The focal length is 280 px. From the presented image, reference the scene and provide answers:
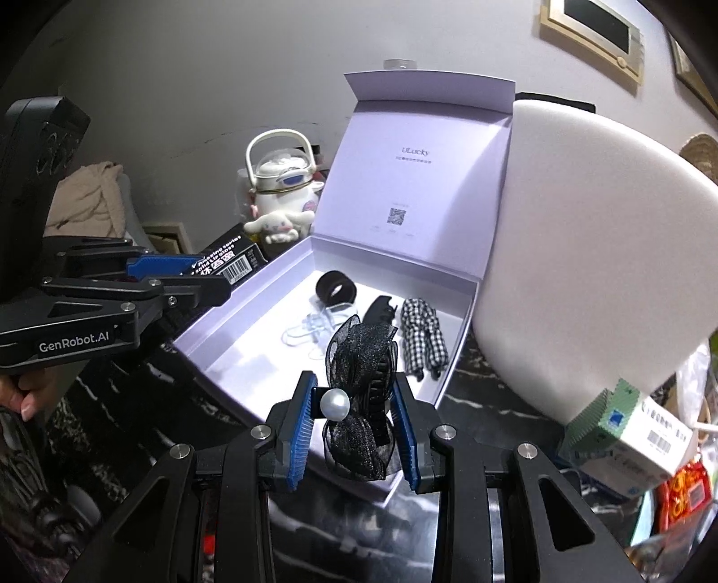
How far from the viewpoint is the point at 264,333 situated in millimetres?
298

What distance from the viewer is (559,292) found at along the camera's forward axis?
0.568 ft

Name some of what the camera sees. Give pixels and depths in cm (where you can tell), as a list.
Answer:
- clear clip (310, 328)
- checked hair clip (422, 334): 25.8 cm
- black mesh bow hair clip (359, 359)
- black ring-shaped band (335, 288)
- green-and-white carton (628, 435)

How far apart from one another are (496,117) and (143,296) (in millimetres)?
382

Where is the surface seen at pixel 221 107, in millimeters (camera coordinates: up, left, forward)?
(511, 338, 512)

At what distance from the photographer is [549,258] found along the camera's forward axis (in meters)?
0.176

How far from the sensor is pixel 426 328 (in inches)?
10.39

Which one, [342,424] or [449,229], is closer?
[342,424]

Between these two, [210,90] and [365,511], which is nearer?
[365,511]

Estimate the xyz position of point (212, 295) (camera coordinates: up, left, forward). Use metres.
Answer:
(0.006, 0.079, 0.140)

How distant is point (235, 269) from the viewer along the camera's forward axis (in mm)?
152

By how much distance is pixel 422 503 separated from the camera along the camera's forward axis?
0.164 m

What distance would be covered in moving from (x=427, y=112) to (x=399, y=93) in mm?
50

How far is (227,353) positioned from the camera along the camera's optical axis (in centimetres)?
27.8

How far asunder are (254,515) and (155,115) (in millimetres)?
1061

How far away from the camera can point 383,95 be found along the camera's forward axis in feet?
0.988

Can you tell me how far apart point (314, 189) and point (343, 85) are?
29.0cm

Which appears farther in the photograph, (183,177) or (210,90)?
(183,177)
